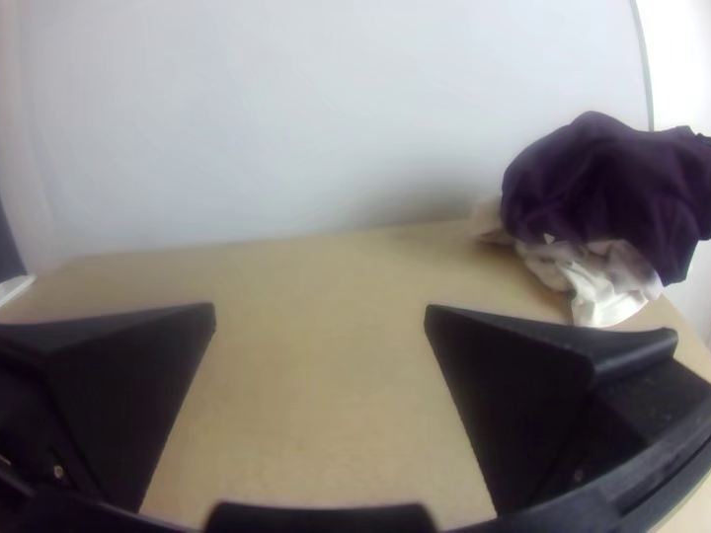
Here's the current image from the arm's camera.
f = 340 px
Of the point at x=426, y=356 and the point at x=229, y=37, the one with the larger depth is the point at x=229, y=37.
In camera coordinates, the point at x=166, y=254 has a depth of 0.66 metres.
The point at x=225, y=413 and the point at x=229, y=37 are 0.69 metres apart.
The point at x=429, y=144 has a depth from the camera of 0.61 metres.
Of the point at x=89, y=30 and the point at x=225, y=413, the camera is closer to the point at x=225, y=413.
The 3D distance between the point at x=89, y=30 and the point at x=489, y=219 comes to 1.10 metres.
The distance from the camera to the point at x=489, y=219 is 0.42 metres.
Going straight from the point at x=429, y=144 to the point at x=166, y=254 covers 0.59 metres.
